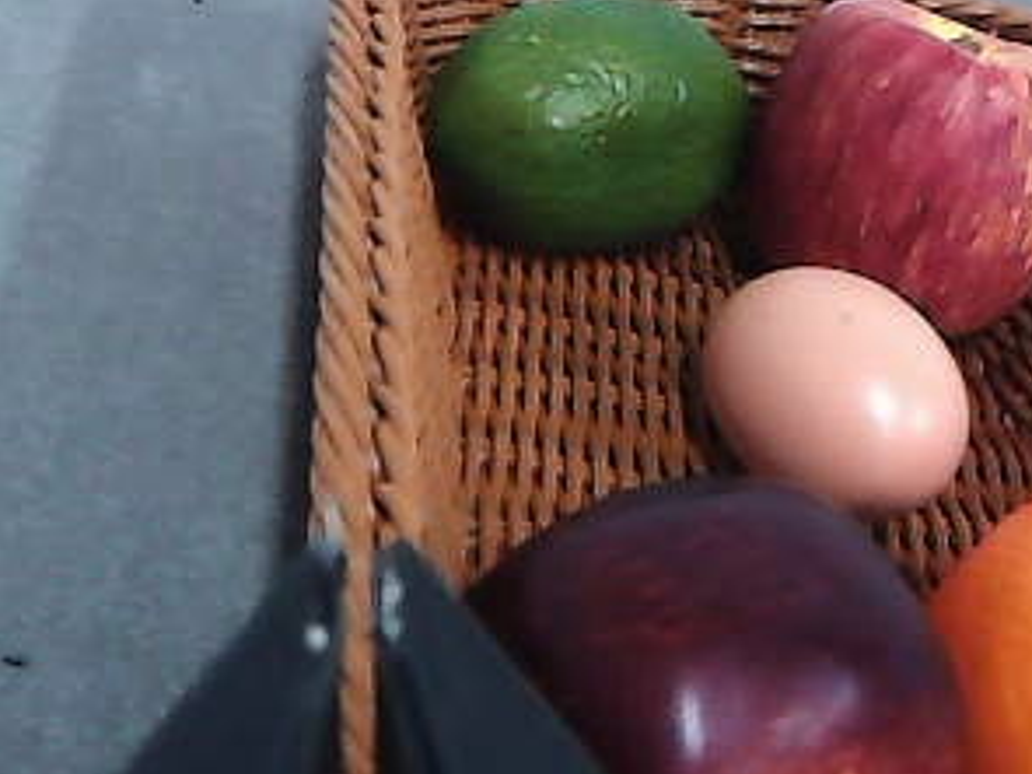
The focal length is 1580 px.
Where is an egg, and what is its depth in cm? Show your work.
Position in the image: (837, 387)
Opposite edges: (708, 338), (967, 436)
Apparent span = √((967 - 708)² + (436 - 338)²) = 277 px
Real span ≈ 5.0 cm
Distance = focal length · real span / apparent span = 1580 · 5.0 / 277 = 28.5 cm
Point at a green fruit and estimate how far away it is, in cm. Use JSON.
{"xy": [589, 120], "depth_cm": 33.6}
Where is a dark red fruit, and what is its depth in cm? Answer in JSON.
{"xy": [750, 691], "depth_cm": 19.3}
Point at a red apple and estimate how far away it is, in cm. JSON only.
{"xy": [925, 159], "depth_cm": 33.2}
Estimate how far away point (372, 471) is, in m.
0.216
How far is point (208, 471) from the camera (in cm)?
30.0
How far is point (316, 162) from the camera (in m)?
0.400
